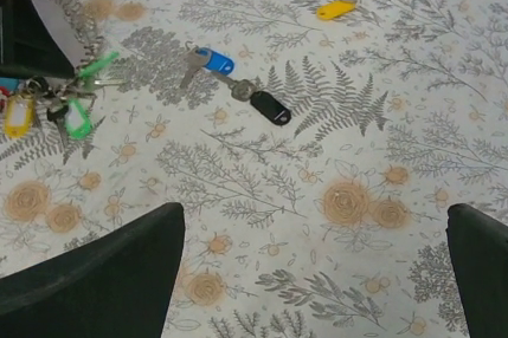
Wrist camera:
In a y-up frame laid over the photo, is the y component of the offset vector from the plain silver key at (198,60) toward the bright green plastic-capped key at (77,119) negative or positive?
Answer:
negative
In the picture, if the plain silver key at (198,60) slid a little to the right, would the sideways gap between the plain silver key at (198,60) and the bright green plastic-capped key at (77,119) widen?
Answer:
yes
With y growing downward, would a filter keeping objects whose y is smaller than the y of the bright green plastic-capped key at (77,119) keep the blue key at (222,64)?
Answer:
yes
With left and right reversed by mistake, which of the bright green plastic-capped key at (77,119) or the blue key at (222,64) would be picked as 'the one on the right'?
Answer:
the bright green plastic-capped key
